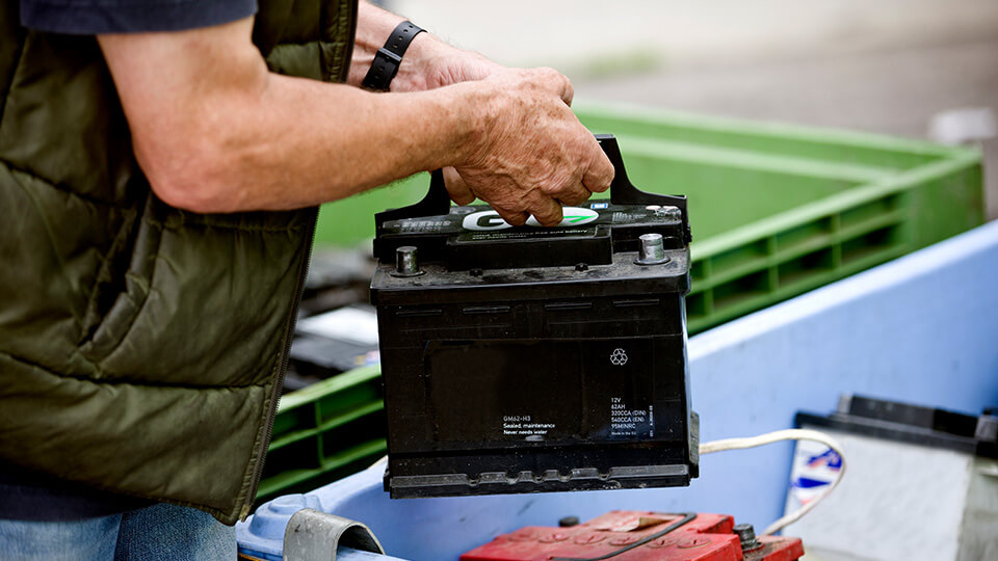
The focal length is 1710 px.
Taking 0.8 m as the threshold, is the white cable beyond it from the camera? (yes/no)
yes
Taking 2 m as the threshold, is the car battery at column 536, row 347 beyond it from the camera? (yes/no)
no
Taking 0.56 m as the threshold, is the black wristwatch beyond it from the camera? (yes/no)
yes
Taking 1 m as the threshold, is the point at column 798, row 378 beyond it from the camera? (yes/no)
yes
Taking 0.6 m as the threshold, is the point at column 456, row 268 beyond it from the camera? (yes/no)
yes
Taking 2 m as the threshold, is the point at column 25, row 136 beyond it from the camera? (yes/no)
no
How far into the scene is the point at column 905, row 301, counting from the camera?
The distance between the lens and the point at column 905, row 301 is 2.01 m.
